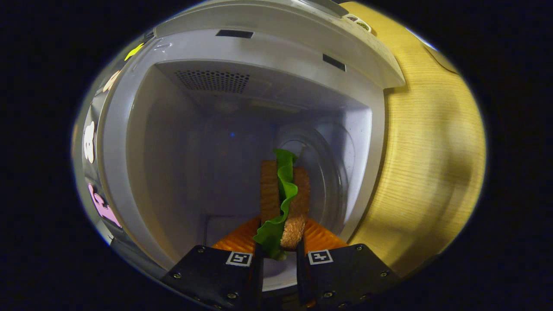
The camera sees the surface at (332, 78) at a depth of 7.9 centimeters.
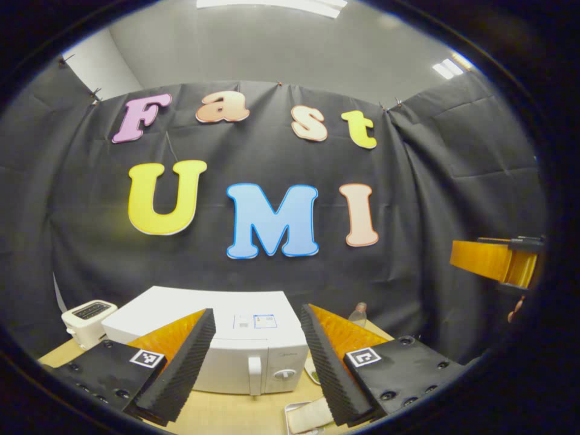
The camera sees the microwave oven @ (238, 344) at a depth of 26.6 centimeters.
